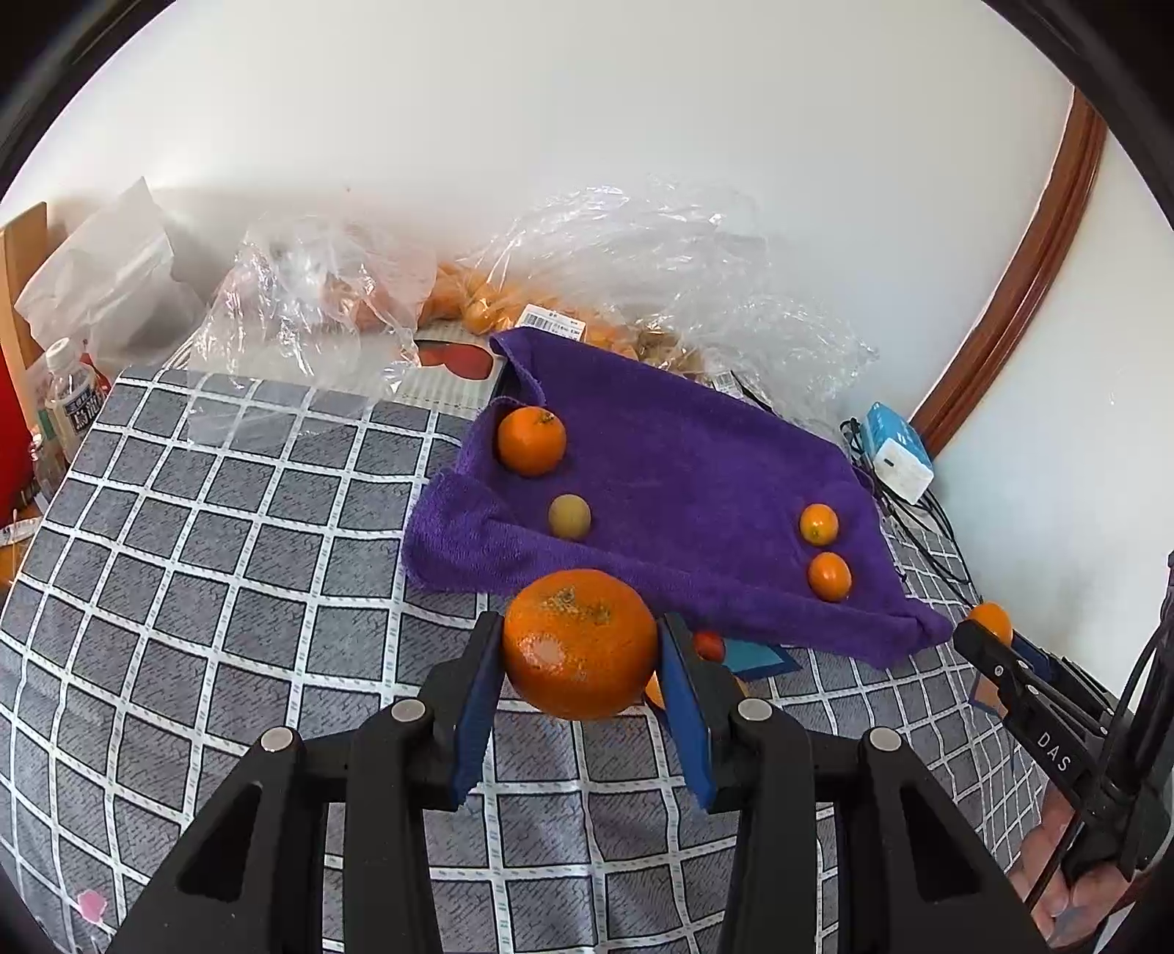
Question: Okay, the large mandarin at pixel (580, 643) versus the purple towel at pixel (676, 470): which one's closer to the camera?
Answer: The large mandarin.

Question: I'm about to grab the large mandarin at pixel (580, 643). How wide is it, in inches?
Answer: 1.5 inches.

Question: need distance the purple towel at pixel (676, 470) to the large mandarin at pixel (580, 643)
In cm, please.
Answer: 24.4 centimetres.

